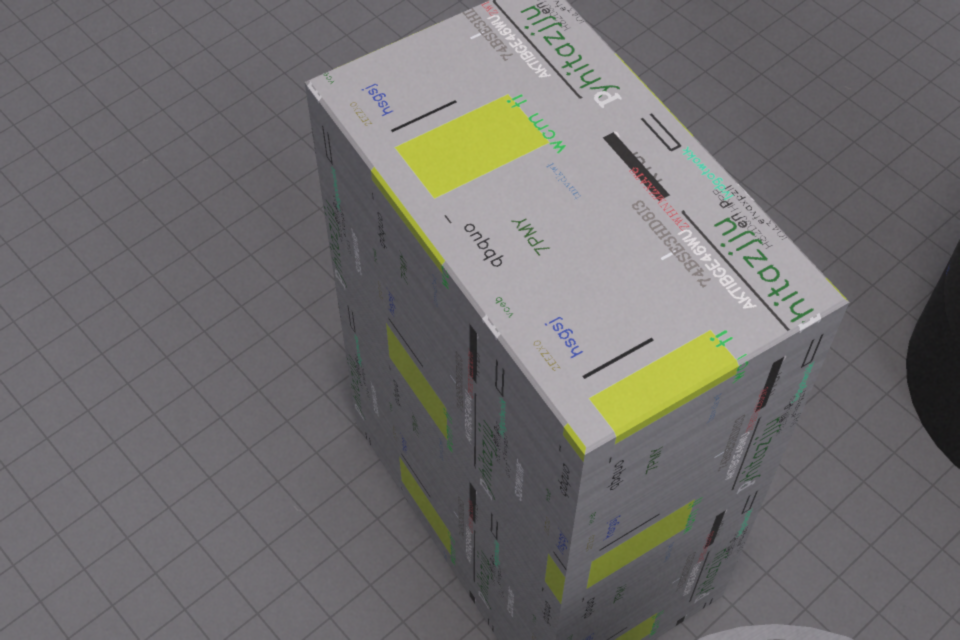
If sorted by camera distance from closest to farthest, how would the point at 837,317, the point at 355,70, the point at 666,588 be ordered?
the point at 837,317 → the point at 355,70 → the point at 666,588

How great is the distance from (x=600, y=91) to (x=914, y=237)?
0.207 m

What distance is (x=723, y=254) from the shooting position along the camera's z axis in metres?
0.251

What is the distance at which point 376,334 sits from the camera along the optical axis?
323 mm

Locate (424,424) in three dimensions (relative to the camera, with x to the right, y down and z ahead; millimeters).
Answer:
(-14, 26, 323)

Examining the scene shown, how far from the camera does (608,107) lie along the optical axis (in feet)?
0.890

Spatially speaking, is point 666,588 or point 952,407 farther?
point 952,407

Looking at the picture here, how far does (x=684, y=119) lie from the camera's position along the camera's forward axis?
46.9 centimetres

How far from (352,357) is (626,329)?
134mm

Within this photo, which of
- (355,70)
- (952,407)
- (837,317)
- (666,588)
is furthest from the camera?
(952,407)

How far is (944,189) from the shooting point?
0.452m

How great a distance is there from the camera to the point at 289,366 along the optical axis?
412 mm

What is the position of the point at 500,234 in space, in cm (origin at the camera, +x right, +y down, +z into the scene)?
(0.4, -1.6, 25.3)

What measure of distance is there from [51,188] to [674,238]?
271 mm

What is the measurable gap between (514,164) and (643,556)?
95mm

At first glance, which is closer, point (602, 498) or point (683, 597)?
point (602, 498)

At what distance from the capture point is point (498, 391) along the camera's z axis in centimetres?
25.6

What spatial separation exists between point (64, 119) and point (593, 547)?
285 millimetres

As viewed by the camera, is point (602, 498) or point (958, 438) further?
point (958, 438)

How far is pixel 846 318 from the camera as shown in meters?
0.423

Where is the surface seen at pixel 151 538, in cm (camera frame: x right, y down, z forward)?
(-9.5, 6.3, 38.0)

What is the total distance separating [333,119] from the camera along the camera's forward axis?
27.0 centimetres

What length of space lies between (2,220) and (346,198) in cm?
20.2
